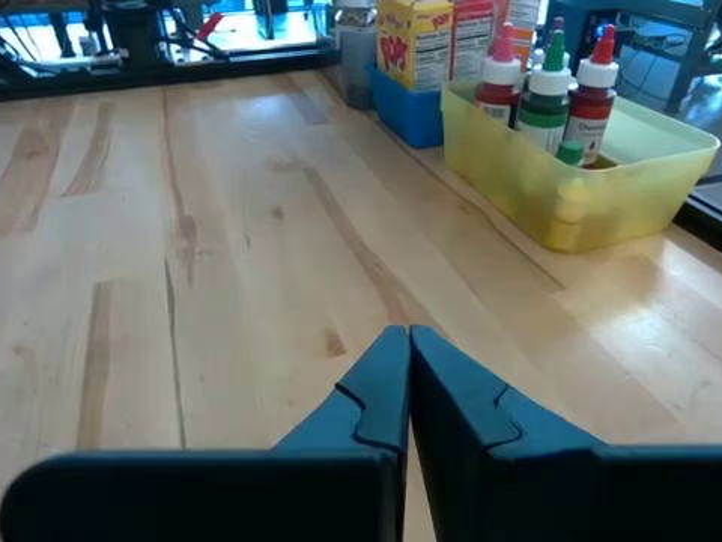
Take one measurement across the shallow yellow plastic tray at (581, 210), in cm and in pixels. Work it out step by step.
Real size: about 18.8 cm
Edge pixels: (445, 159), (693, 186)
Size in pixels = sqrt((693 - 445)^2 + (186 - 159)^2) = 249 px
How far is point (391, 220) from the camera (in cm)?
36.8
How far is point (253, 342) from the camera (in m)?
0.27
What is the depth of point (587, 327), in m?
0.28
